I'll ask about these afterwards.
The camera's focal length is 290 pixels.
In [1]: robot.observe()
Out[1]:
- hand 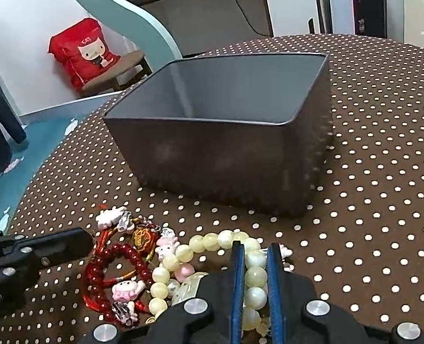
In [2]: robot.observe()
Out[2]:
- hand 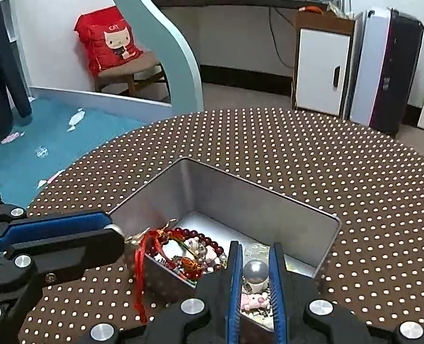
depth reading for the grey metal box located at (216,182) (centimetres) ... 24
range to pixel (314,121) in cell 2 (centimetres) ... 42
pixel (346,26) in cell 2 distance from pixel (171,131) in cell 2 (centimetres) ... 125
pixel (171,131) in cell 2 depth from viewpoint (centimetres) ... 42
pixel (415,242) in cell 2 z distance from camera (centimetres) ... 23
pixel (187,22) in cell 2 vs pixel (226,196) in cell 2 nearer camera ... pixel (226,196) in cell 2
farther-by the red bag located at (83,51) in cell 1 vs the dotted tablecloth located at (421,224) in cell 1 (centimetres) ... 149
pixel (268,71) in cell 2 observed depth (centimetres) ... 223
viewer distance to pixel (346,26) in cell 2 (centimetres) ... 121
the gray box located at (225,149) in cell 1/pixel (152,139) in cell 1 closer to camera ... gray box located at (225,149) in cell 1
